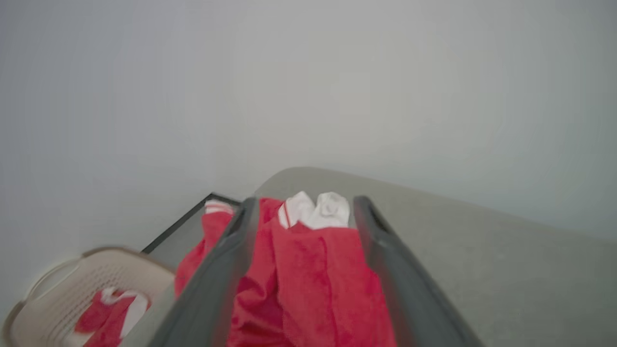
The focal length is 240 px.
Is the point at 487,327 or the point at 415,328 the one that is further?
the point at 487,327

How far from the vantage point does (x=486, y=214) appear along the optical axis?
1.321 ft

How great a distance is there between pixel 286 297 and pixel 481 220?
0.375 meters

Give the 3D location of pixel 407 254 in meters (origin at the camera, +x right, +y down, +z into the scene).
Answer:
(0.030, 0.026, 0.070)

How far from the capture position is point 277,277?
17.9cm

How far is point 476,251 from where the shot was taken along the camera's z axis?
323 millimetres

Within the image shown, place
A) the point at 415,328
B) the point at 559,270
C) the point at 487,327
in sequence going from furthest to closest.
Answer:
the point at 559,270 → the point at 487,327 → the point at 415,328

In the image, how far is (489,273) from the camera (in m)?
0.291

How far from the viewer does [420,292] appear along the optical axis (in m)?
0.060

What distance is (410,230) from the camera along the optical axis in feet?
1.153

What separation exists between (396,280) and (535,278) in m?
0.366

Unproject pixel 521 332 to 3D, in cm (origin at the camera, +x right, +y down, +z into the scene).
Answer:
(22.1, 17.1, 22.9)

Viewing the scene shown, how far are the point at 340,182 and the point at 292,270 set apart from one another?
0.297 m

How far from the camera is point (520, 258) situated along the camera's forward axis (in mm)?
317

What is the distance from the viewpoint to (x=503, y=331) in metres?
0.230

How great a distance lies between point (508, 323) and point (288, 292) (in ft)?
0.809

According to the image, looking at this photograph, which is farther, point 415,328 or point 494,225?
point 494,225

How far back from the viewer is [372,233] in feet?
0.262

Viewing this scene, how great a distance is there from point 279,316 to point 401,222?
0.831 feet

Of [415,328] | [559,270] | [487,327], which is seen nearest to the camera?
[415,328]

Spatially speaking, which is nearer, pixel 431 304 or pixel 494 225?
pixel 431 304

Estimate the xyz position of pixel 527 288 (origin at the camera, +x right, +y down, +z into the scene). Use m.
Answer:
(0.267, 0.149, 0.274)

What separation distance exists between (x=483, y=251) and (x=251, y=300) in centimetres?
32.5
